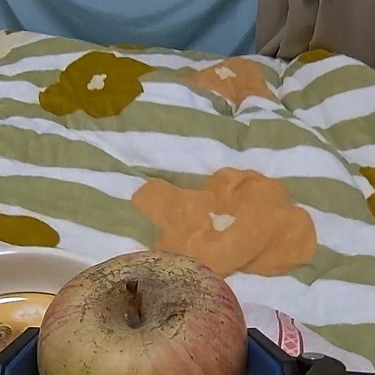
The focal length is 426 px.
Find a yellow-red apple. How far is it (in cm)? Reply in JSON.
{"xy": [142, 350], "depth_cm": 10.6}
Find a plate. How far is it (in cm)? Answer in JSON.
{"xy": [41, 264], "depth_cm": 28.1}
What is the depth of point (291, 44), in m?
1.027
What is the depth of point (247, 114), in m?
0.798
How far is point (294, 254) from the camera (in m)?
0.564
